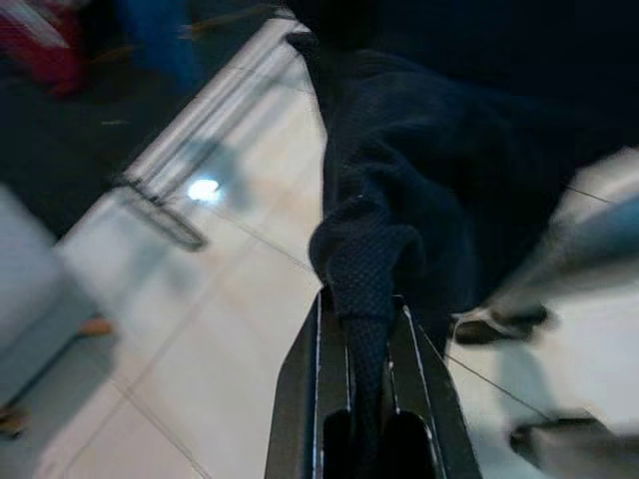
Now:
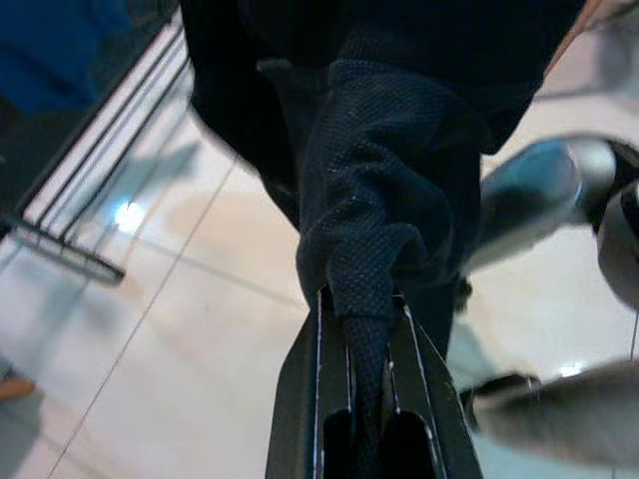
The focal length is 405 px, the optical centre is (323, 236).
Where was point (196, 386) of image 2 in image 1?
[254, 359]
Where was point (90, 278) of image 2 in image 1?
[175, 242]
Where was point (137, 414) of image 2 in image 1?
[197, 373]
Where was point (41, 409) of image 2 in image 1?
[115, 350]
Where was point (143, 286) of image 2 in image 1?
[220, 257]
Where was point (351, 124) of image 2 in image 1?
moved
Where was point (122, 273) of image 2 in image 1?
[203, 242]
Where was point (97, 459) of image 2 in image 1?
[157, 405]
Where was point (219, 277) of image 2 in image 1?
[290, 261]
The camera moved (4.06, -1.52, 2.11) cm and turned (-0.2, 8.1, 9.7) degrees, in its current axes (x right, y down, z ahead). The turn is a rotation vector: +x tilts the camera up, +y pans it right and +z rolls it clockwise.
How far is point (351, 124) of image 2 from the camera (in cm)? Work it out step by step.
Match in image 1: it moved, so can't triangulate
Depth by eye ≈ 11.9 cm
